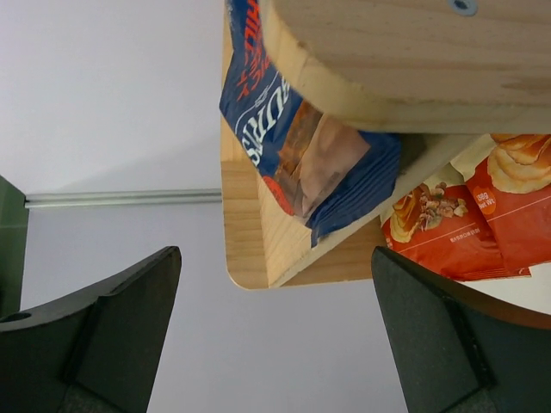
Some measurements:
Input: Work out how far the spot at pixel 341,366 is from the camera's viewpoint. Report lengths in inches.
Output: Maybe 32.3 inches.
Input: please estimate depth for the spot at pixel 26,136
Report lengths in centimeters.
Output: Somewhere near 61.9 centimeters.
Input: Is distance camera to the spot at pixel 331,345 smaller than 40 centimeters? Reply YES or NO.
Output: NO
